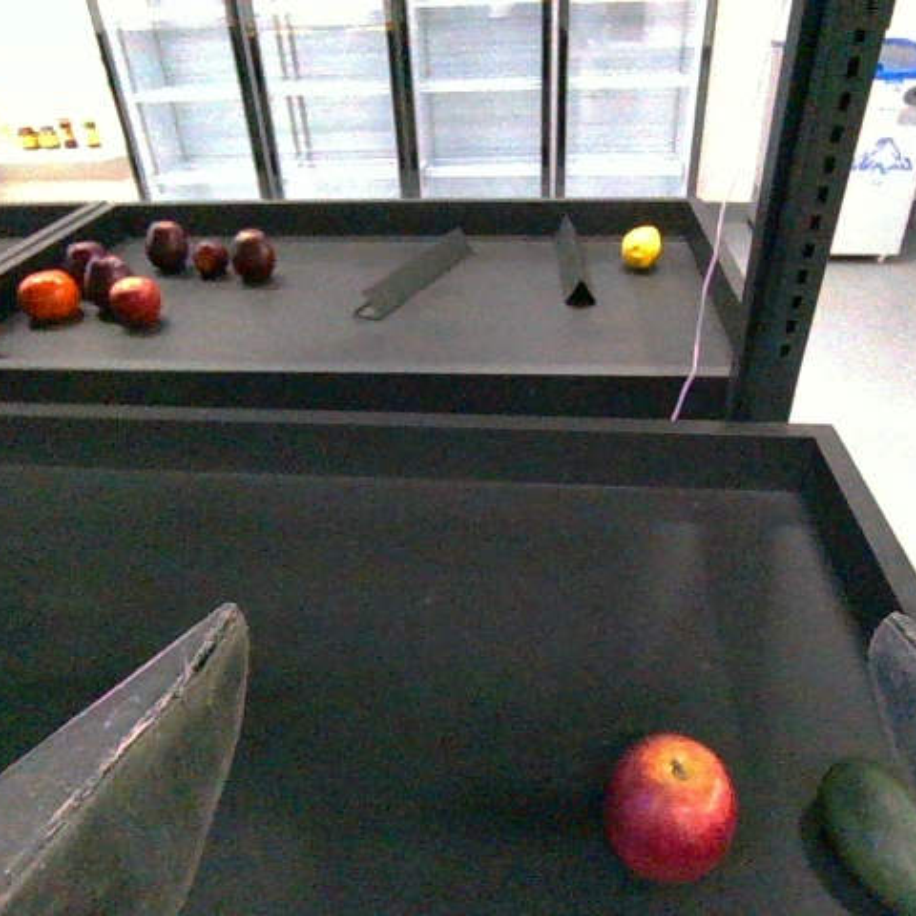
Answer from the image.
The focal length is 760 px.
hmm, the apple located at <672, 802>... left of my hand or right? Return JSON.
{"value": "right"}
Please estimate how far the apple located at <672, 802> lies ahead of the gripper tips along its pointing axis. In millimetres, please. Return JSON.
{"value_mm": 212}
